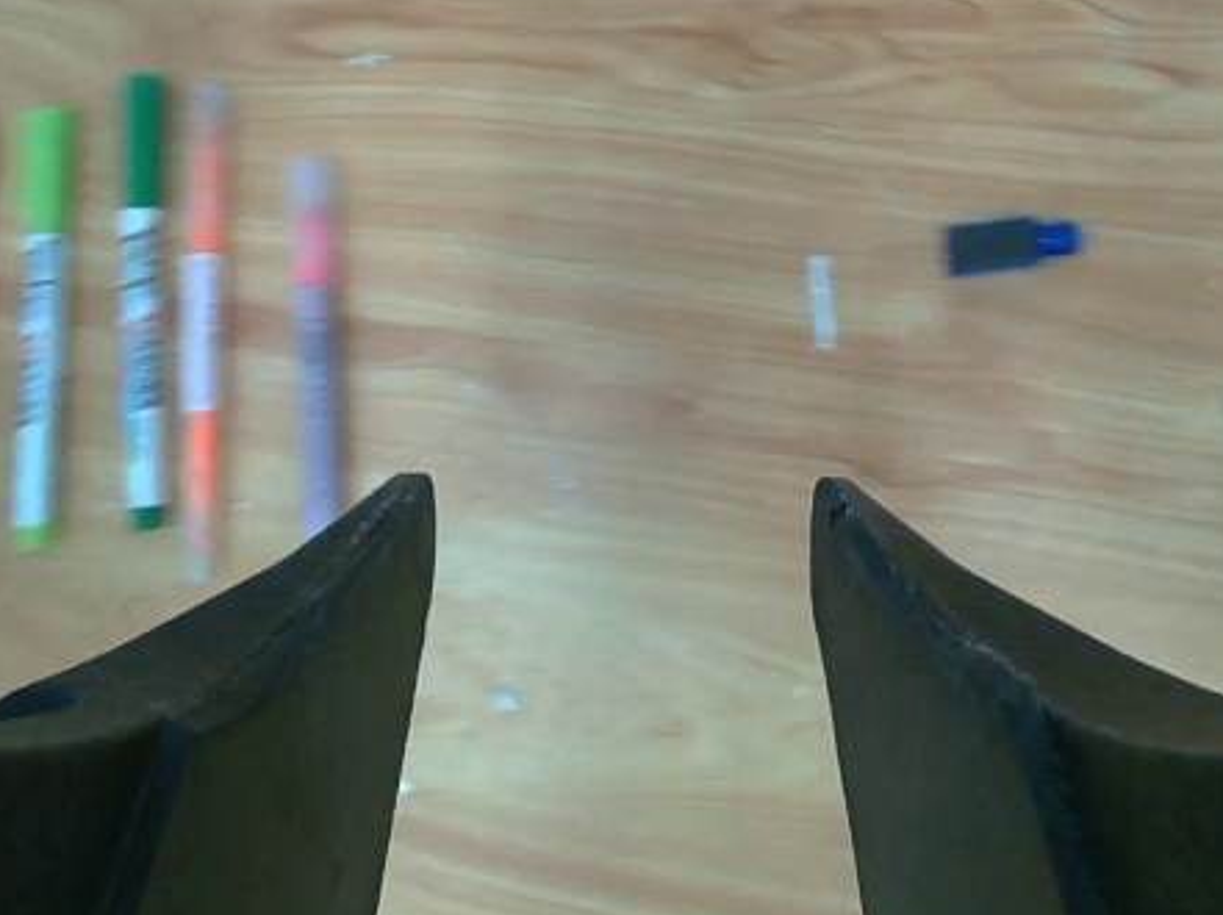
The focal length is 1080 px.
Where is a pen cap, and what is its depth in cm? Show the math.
Pixel: (48, 131)
Opposite edges: (43, 232), (50, 110)
Size in pixels = √((50 - 43)² + (232 - 110)²) = 122 px
Actual size ≈ 3.9 cm
Distance = focal length · actual size / size in pixels = 1080 · 3.9 / 122 = 34.5 cm
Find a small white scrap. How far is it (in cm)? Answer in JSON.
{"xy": [819, 270], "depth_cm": 29.8}
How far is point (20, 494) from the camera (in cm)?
33.7
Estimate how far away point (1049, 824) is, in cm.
6.8
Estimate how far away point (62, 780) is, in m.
0.05
